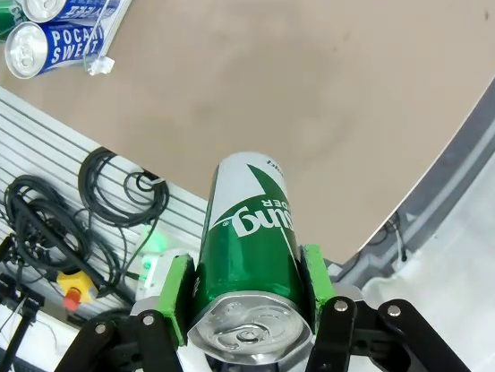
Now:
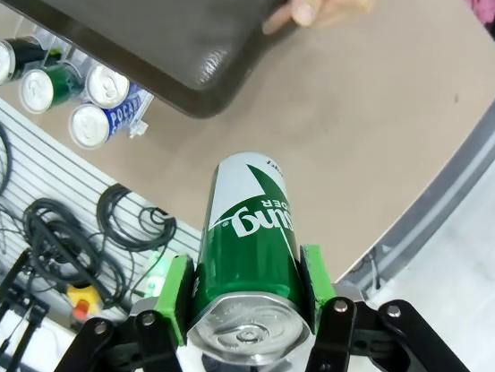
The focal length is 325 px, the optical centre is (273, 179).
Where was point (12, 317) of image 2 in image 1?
[4, 312]
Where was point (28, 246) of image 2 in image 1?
[11, 231]
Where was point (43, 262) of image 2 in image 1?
[29, 248]
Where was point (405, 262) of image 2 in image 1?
[432, 230]
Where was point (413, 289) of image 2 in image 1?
[441, 259]
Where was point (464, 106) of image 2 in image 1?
out of view
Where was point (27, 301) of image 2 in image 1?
[18, 294]
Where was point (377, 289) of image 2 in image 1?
[403, 261]
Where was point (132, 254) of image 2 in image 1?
[122, 230]
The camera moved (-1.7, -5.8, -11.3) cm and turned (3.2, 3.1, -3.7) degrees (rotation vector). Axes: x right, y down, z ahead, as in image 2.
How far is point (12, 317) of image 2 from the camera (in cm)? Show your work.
Match in image 1: (4, 312)
Lens distortion: too large to triangulate
Estimated depth ≈ 64.0 cm
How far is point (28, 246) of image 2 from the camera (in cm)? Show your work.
Match in image 1: (11, 231)
Lens distortion: too large to triangulate
Estimated depth ≈ 66.6 cm
